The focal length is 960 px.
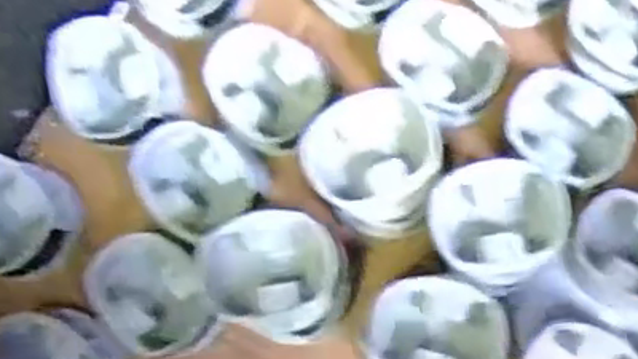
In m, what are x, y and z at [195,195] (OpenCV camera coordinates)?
(-0.077, 0.011, 0.634)

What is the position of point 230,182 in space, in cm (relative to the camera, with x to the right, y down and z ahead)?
(-5.4, 0.3, 62.1)

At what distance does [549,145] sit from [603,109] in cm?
4.1

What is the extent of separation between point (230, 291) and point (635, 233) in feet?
0.824

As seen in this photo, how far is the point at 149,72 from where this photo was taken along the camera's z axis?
2.093 feet

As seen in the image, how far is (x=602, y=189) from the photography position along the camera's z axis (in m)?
0.594

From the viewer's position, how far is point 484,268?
0.541 meters

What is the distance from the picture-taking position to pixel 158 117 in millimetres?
651

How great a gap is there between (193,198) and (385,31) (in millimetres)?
162

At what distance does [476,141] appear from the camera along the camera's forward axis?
2.075 feet

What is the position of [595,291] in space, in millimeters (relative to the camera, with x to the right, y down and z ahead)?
(181, 73, 607)

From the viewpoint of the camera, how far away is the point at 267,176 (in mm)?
648

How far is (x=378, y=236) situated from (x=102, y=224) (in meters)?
0.213

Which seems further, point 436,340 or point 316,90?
point 316,90

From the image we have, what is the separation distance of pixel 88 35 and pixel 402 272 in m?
0.248

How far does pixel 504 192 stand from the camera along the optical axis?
55.6cm

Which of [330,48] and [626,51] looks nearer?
[626,51]

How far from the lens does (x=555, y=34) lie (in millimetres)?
620

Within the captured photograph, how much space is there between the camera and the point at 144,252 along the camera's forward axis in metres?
0.631

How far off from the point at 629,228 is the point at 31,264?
38.1cm

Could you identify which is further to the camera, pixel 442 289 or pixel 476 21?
pixel 476 21
